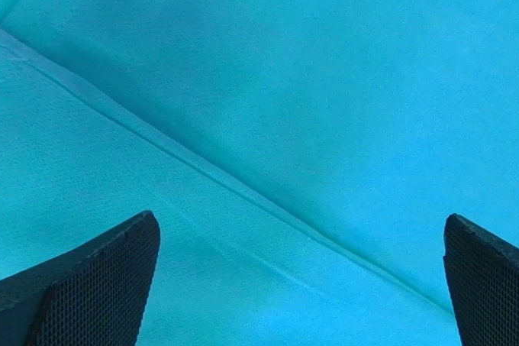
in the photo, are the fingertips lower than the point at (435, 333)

No.

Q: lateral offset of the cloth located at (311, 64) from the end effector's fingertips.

Right 0.004 m.

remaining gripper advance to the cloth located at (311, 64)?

0.105 m.

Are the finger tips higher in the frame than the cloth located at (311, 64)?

No.

